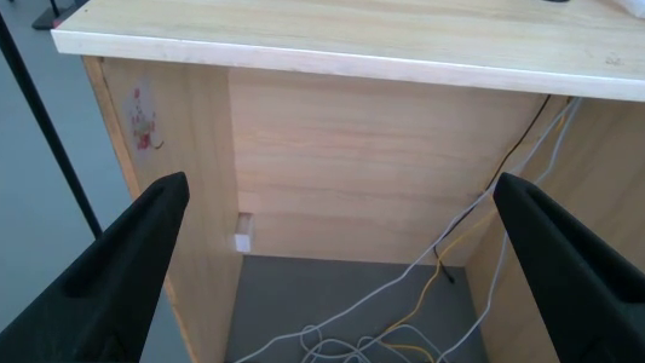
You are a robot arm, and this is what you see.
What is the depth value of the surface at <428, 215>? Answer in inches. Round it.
Around 45 in.
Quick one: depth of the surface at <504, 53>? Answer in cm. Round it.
I'd say 32 cm.
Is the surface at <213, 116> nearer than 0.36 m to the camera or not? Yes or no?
No.
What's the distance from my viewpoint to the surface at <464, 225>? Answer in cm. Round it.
The surface at <464, 225> sits about 117 cm away.
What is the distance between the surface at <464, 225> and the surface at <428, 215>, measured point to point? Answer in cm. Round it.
11 cm
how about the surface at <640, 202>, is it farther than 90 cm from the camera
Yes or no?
No.
